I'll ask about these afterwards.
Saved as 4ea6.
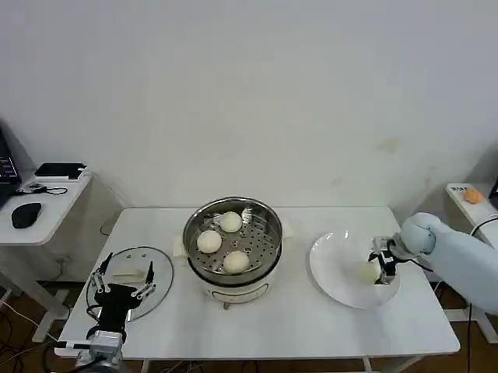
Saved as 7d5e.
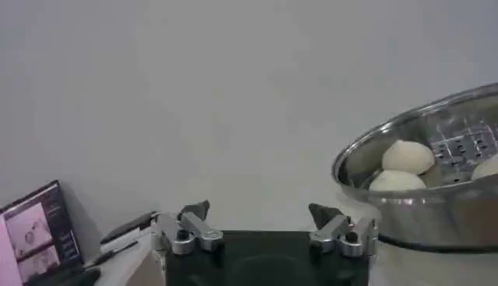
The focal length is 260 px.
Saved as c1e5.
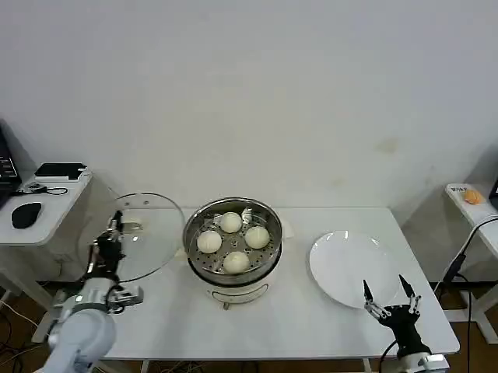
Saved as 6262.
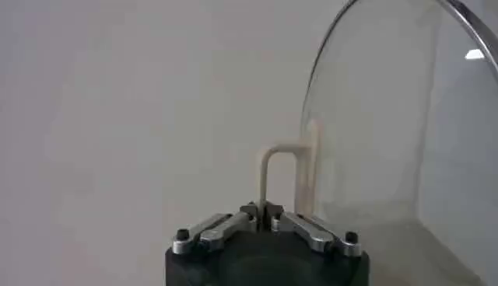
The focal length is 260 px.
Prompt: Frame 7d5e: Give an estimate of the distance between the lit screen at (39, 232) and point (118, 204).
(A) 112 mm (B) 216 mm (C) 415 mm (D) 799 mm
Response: (B) 216 mm

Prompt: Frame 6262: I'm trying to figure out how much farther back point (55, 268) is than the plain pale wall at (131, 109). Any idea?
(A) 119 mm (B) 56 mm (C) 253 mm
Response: (A) 119 mm

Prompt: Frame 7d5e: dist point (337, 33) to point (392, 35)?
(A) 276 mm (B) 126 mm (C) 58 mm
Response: (B) 126 mm

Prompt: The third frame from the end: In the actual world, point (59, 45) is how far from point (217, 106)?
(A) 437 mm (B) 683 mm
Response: (A) 437 mm

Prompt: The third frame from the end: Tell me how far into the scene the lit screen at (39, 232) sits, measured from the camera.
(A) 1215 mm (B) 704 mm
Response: (B) 704 mm

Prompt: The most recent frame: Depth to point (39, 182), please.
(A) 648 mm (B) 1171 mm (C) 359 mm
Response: (A) 648 mm

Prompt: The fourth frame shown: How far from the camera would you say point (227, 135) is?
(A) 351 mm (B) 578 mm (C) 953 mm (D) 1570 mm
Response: (B) 578 mm

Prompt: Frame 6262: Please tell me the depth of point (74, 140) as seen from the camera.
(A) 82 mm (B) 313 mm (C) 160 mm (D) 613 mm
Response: (D) 613 mm

